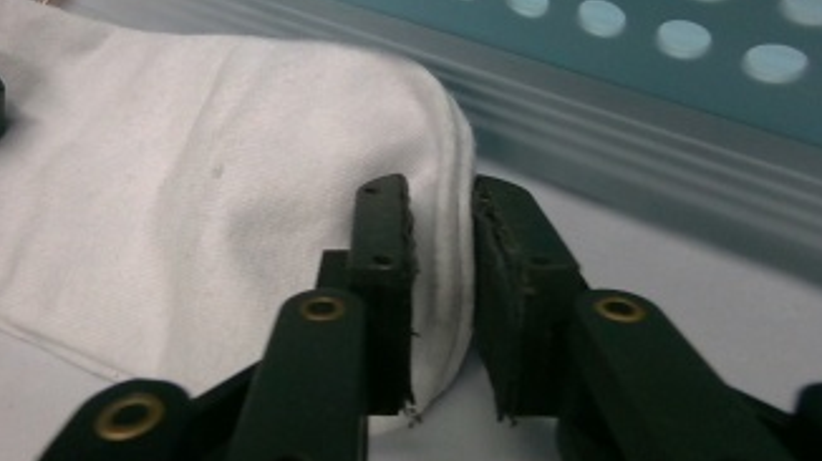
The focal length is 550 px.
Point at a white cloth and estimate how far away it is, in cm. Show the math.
Location: (119, 235)
Opposite edges: (74, 362), (190, 39)
Span in pixels = sqrt((190 - 74)^2 + (362 - 39)^2) = 343 px
Actual span: about 7.6 cm
Depth = focal length * actual span / span in pixels = 550 * 7.6 / 343 = 12.2 cm
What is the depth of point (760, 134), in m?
0.111
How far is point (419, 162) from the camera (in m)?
0.097
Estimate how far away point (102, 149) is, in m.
0.126
